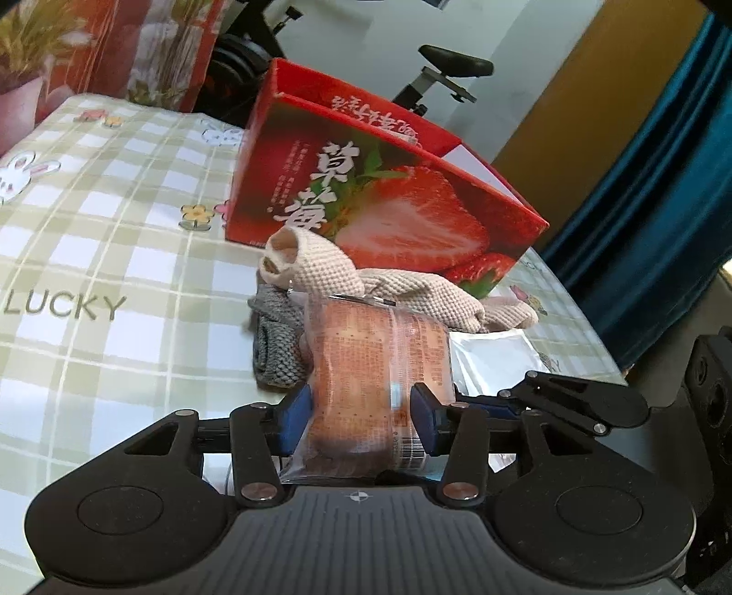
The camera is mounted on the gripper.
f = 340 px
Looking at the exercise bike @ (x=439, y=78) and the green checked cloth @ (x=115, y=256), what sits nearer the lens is the green checked cloth.
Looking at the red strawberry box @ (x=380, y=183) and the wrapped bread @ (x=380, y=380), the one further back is the red strawberry box.
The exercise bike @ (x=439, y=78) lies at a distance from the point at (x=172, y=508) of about 119.6cm.
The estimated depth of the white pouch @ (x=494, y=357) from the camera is 26.7cm.
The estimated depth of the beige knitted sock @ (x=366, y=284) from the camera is 25.6cm.
